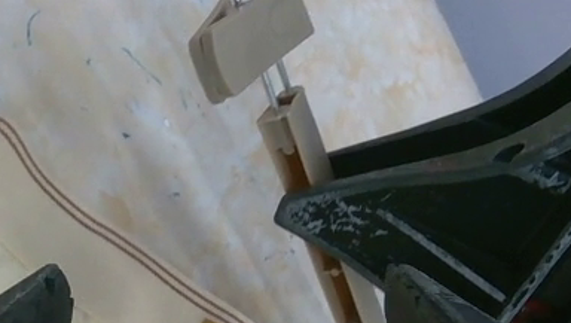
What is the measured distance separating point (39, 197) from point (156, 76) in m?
0.09

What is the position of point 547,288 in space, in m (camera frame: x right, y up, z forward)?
(0.075, -0.037, 0.191)

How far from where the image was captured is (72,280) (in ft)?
0.75

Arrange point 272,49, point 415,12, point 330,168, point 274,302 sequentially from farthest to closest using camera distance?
point 415,12 → point 274,302 → point 330,168 → point 272,49

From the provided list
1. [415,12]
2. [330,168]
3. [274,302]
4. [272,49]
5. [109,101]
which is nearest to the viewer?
[272,49]

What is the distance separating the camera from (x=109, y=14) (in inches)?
11.46

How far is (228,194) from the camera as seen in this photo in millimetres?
310

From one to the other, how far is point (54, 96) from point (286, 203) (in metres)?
0.11

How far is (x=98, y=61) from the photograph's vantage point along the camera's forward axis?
0.28 metres

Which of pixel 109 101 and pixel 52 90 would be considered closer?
pixel 52 90

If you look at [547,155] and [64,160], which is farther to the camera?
[64,160]

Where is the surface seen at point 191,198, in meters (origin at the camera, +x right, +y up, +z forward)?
(-0.044, -0.017, 0.290)

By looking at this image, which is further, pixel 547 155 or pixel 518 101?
pixel 518 101

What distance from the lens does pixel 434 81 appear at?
0.54 metres

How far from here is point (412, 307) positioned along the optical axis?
0.13 meters

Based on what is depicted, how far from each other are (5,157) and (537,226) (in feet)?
0.59

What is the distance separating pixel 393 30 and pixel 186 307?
32.9 centimetres

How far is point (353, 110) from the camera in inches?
16.72

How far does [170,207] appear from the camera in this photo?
279mm

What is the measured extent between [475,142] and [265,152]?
13.9cm

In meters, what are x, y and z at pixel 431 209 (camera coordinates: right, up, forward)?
(0.045, -0.015, 0.204)

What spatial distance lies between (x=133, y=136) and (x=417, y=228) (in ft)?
0.43

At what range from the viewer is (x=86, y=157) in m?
0.25
